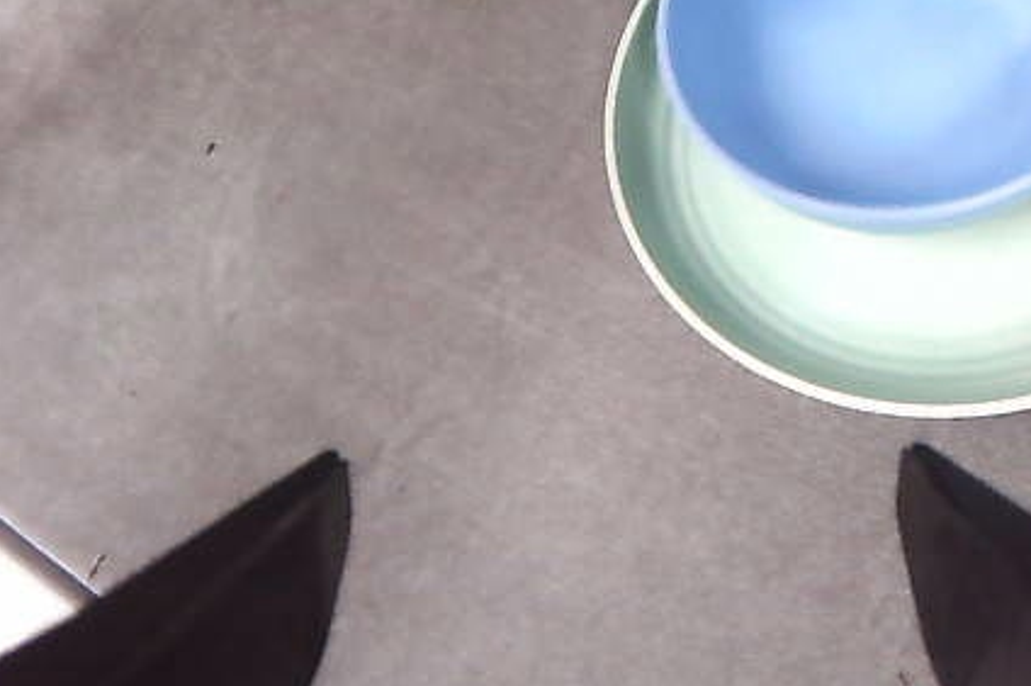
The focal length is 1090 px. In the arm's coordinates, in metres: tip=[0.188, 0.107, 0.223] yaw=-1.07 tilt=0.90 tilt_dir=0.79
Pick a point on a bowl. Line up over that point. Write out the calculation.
Bowl: pixel (922, 6)
Where the gripper would land: (875, 664)
Error right in the image ~ 0.037 m
Error up in the image ~ 0.201 m
Image right, in the arm's axes = (cos(yaw), sin(yaw)) = (cos(-1.07), sin(-1.07)) = (0.480, -0.877)
Image up, in the arm's axes = (-sin(yaw), cos(yaw)) = (0.877, 0.480)
Move = error right * image right + error up * image up = 0.037 * (0.480, -0.877) + 0.201 * (0.877, 0.480) = (0.194, 0.064) m
Target = tip + move = (0.188, 0.107) + (0.194, 0.064) = (0.382, 0.171) m
Length of the move = sqrt(0.194**2 + 0.064**2) = 0.204 m
Lined up to begin with (within 0.02 m)? 0.204 >= 0.02, so no
